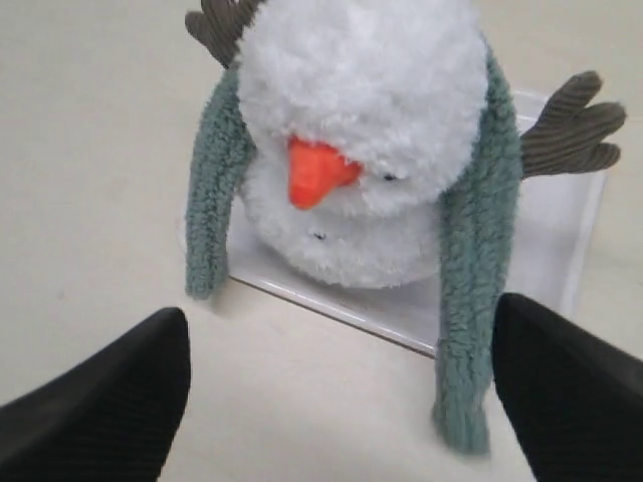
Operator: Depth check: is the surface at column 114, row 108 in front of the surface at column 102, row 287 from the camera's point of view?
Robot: No
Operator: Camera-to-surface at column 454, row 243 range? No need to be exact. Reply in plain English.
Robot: Roughly 0.24m from the viewpoint.
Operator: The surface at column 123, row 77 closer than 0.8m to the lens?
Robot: Yes
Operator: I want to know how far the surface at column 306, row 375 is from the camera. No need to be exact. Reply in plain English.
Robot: Approximately 0.31m.
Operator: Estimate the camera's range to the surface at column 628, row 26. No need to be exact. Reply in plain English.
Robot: The surface at column 628, row 26 sits about 0.37m away.
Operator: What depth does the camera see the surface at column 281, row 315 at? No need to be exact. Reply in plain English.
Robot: Close to 0.33m.
